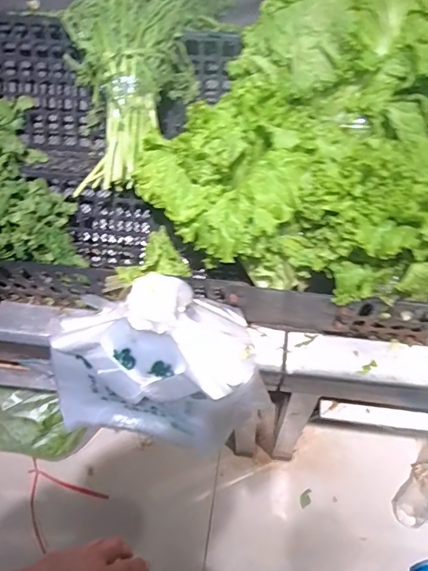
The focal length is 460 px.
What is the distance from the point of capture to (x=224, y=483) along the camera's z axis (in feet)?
4.52

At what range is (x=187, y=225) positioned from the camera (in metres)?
0.53

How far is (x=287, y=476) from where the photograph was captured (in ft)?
4.55

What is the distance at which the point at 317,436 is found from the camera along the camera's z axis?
1.43 m

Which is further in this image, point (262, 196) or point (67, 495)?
point (67, 495)

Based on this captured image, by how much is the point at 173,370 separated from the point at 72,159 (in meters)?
0.37

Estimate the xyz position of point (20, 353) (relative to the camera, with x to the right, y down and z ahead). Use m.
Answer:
(-0.300, 0.105, 0.748)

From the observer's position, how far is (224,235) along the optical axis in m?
0.51

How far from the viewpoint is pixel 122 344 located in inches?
25.24

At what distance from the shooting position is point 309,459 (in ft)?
4.61

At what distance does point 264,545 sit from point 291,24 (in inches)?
51.06

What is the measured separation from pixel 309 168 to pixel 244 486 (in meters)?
1.15

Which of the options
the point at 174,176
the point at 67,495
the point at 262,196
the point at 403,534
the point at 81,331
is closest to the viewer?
the point at 262,196

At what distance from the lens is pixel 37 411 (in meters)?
1.33

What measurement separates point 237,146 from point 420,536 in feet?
4.19

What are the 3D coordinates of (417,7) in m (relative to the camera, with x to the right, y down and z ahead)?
(0.231, -0.316, 0.495)

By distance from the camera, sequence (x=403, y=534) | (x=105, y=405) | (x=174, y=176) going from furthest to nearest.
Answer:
1. (x=403, y=534)
2. (x=105, y=405)
3. (x=174, y=176)

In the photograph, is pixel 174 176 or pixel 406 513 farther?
pixel 406 513

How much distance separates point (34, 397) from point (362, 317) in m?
1.04

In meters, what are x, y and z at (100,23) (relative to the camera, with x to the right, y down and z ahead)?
(-0.149, -0.348, 0.609)

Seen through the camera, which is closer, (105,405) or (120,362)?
(120,362)

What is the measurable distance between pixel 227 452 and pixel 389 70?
1174 millimetres

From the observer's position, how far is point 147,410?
0.78m
